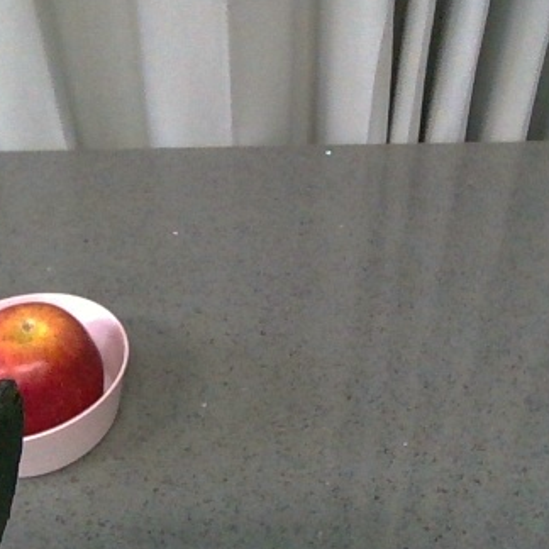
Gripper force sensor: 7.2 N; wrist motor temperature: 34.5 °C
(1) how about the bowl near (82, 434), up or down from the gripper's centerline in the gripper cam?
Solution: down
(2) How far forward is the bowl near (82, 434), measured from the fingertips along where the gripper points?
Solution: about 18.9 cm
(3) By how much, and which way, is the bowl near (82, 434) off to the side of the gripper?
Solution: left: 9.8 cm
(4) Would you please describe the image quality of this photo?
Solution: The photo looks somewhat grainy and soft, with muted colours.
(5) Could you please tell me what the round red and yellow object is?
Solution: It appears to be an apple.
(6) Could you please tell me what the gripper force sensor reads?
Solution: 7.2 N
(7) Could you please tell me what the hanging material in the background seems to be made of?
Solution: It seems to be made of fabric.
